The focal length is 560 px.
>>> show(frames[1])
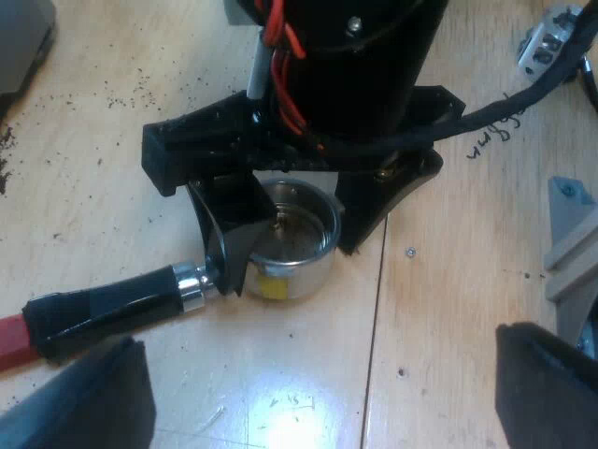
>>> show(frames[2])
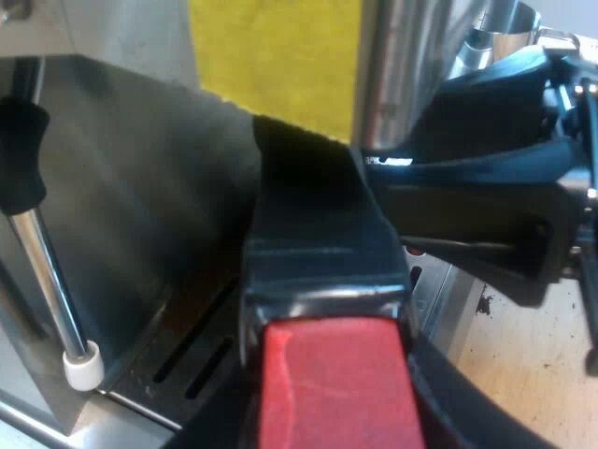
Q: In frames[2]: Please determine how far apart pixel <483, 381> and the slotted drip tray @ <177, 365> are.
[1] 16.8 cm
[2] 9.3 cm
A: 1
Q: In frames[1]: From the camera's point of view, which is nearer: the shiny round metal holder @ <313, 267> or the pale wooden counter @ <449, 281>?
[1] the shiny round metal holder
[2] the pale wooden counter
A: 1
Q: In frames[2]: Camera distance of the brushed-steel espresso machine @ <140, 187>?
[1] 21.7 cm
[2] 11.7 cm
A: 1
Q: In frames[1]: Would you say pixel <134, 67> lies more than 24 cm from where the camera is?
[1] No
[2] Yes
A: 2
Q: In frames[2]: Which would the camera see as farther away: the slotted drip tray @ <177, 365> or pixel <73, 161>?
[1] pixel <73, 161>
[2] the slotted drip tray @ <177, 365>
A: 2
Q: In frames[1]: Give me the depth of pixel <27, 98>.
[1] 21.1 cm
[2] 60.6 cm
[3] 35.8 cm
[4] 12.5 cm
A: 3
